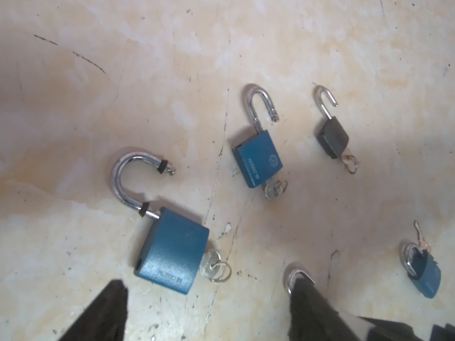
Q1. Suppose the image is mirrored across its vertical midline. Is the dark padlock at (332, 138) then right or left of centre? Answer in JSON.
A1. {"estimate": "left"}

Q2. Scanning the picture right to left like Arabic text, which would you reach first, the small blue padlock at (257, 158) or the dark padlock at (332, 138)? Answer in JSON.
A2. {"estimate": "the dark padlock"}

